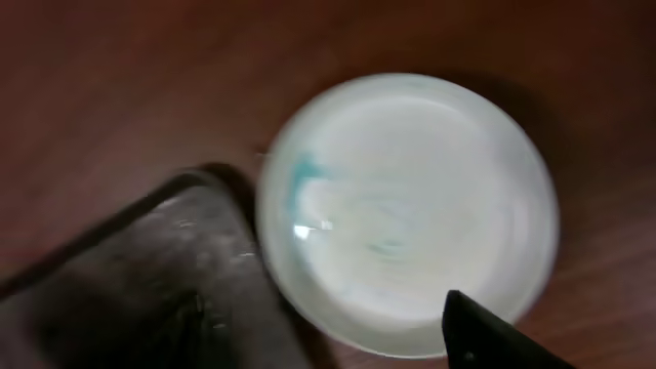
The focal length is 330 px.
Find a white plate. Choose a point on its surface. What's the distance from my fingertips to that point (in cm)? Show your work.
Where the fingertips would meet: at (324, 305), depth ≈ 9.5 cm
White plate: at (408, 213), depth ≈ 23.8 cm
Forward = object depth − fingertip depth = 23.8 − 9.5 = 14.3 cm
Right of the fingertips ≈ 6.0 cm
Down from the fingertips ≈ -1.3 cm
Total distance = √(forward² + right² + down²) = √(14.3² + 6.0² + (-1.3)²) = 15.6 cm
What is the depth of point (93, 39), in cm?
32.6
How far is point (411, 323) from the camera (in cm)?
24.0
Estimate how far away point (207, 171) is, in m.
0.291
